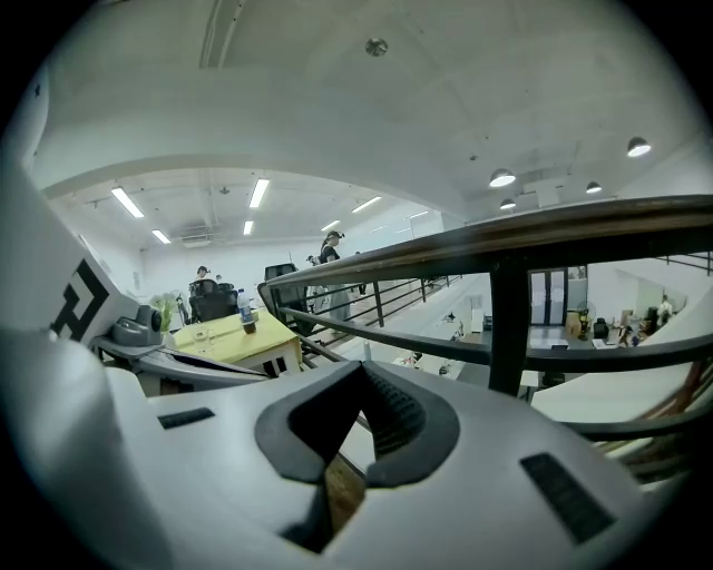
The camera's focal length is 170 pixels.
Between the spot at x=492, y=262 and the spot at x=471, y=183, the one lying at greater depth is the spot at x=471, y=183.
The distance between the lens and the spot at x=399, y=320 is 8.3 ft.
The picture puts the spot at x=413, y=189 at a depth of 9.5 ft.
